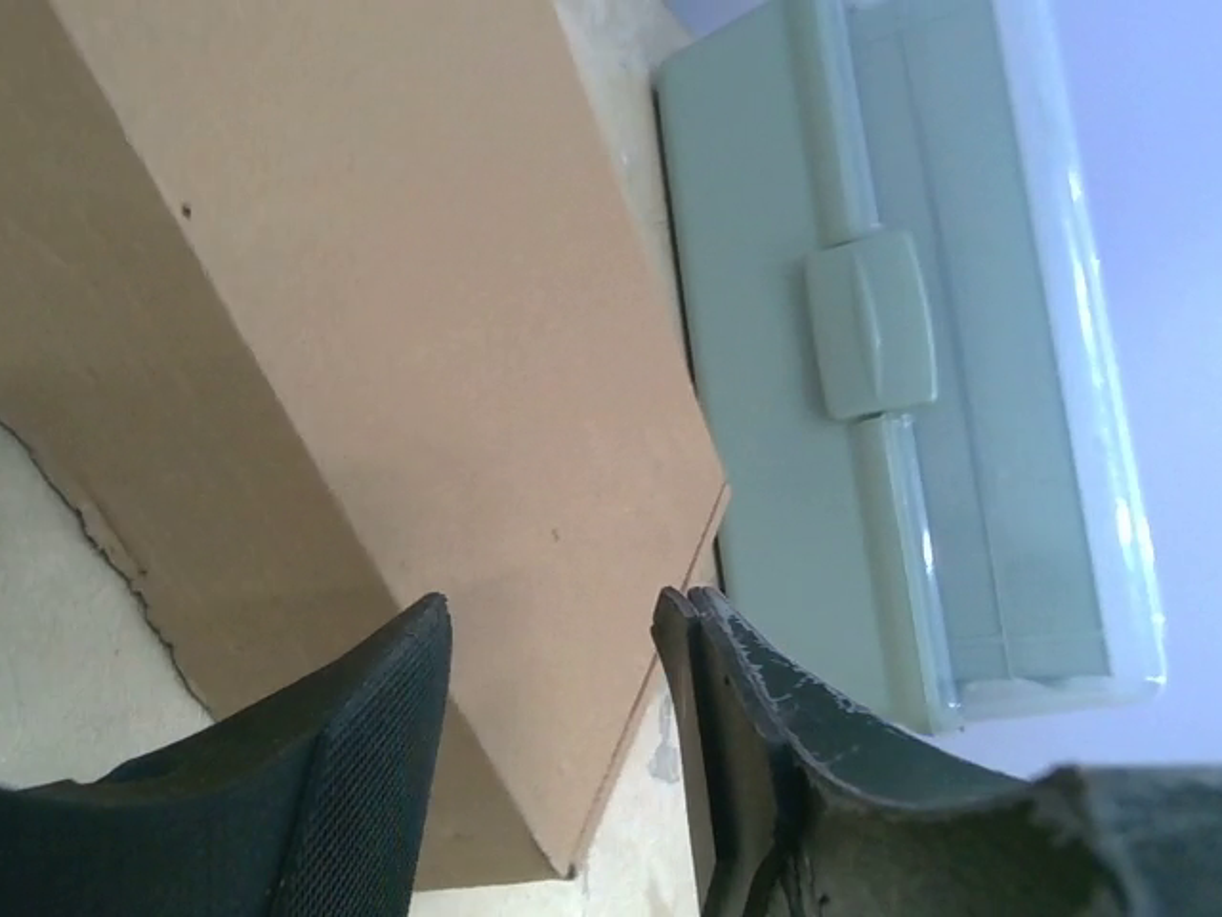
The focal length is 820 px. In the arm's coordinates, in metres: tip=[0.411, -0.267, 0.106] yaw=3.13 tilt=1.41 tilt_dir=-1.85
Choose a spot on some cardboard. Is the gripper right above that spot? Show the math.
Cardboard: at (247, 220)
Going straight down, the gripper lands at: (421, 622)
Gap right in the picture ≈ -0.058 m
Gap up in the picture ≈ 0.058 m
Picture right, in the arm's axes = (cos(yaw), sin(yaw)) = (cos(3.13), sin(3.13)) = (-1.000, 0.012)
Picture up, in the arm's axes = (-sin(yaw), cos(yaw)) = (-0.012, -1.000)
Move = gap right × picture right + gap up × picture up = -0.058 × (-1.000, 0.012) + 0.058 × (-0.012, -1.000) = (0.057, -0.059) m
Goal = tip + move = (0.411, -0.267) + (0.057, -0.059) = (0.468, -0.326) m
Length of the move = √(0.057² + (-0.059)²) = 0.082 m
Lined up (within 0.02 m)? 0.082 ≥ 0.02, so no
